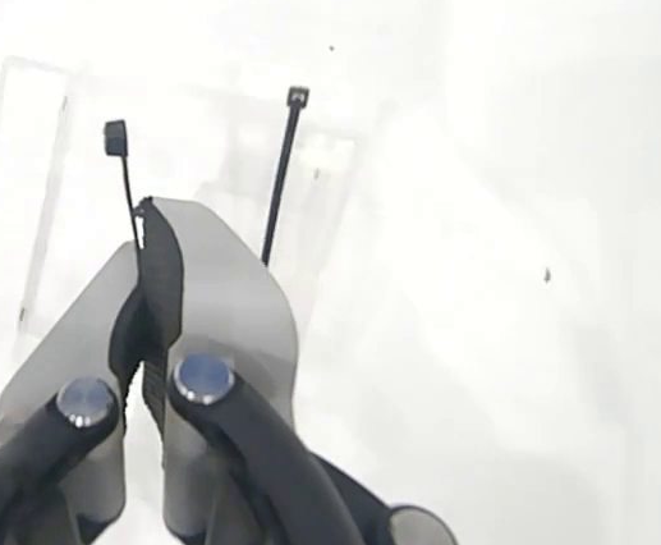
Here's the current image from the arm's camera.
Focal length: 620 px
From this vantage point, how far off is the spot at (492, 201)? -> It's 7.4 in away.
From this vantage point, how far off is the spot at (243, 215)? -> It's 7.1 in away.
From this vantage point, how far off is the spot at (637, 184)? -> It's 7.5 in away.
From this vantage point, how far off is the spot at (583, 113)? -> It's 7.3 in away.
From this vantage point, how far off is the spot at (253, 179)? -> It's 7.0 in away.
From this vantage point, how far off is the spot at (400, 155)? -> It's 7.1 in away.
